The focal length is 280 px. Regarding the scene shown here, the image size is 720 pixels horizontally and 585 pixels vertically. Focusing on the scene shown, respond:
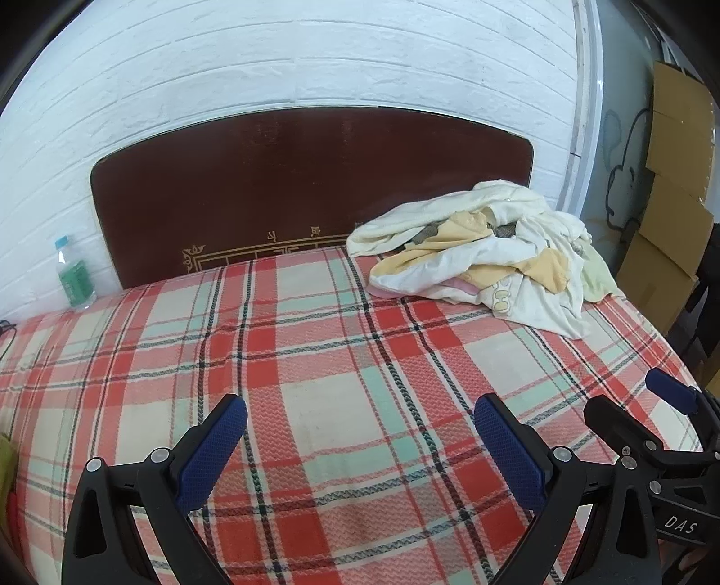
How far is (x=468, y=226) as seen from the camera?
36.2 centimetres

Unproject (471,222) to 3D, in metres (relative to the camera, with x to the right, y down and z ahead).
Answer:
(0.161, -0.136, 0.371)

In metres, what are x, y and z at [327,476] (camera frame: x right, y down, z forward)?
(-0.026, 0.126, 0.191)

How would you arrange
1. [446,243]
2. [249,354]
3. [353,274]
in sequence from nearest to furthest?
1. [249,354]
2. [446,243]
3. [353,274]

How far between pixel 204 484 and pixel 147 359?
28.6 centimetres

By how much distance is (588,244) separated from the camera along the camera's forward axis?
0.42 meters

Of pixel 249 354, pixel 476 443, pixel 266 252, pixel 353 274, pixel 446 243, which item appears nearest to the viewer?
pixel 476 443

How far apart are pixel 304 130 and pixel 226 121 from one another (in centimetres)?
12.1

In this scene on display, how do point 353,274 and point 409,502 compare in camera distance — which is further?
point 353,274

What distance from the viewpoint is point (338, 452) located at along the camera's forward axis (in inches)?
8.20

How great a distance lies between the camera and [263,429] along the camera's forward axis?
0.22 m

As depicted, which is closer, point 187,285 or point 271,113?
point 271,113

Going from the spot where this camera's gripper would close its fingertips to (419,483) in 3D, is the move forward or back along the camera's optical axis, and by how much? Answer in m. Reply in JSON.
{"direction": "forward", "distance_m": 0.058}

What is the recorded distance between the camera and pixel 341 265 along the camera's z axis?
16.20 inches

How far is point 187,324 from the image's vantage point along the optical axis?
0.31 meters

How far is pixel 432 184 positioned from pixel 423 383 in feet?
1.18

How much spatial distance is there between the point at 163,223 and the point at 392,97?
0.43 m

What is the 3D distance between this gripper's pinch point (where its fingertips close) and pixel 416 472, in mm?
121

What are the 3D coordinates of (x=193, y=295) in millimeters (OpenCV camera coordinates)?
(-244, -28, 352)

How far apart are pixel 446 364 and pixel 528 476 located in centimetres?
22.8

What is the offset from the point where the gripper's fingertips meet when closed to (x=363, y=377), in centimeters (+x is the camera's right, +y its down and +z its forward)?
(0.2, 2.6, 13.8)

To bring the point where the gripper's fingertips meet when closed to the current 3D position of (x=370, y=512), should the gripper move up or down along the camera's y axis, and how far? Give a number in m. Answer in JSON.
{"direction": "down", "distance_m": 0.112}

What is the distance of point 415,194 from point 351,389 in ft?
1.18

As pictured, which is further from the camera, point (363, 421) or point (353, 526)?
point (363, 421)

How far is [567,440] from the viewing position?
0.20 meters

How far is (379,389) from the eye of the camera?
10.17 inches

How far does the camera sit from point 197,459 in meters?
0.07
